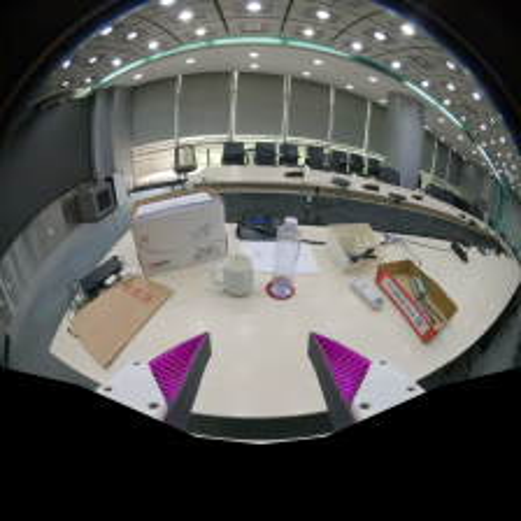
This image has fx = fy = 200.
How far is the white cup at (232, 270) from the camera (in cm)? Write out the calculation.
Real span ≈ 11.2 cm
Edges: (232, 257), (232, 294)
Apparent span = 294 − 257 = 37 px
Distance = focal length × real span / apparent span = 200 × 11.2 / 37 = 60.5 cm
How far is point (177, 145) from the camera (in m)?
4.212
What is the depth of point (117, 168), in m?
3.326
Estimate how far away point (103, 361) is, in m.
0.341
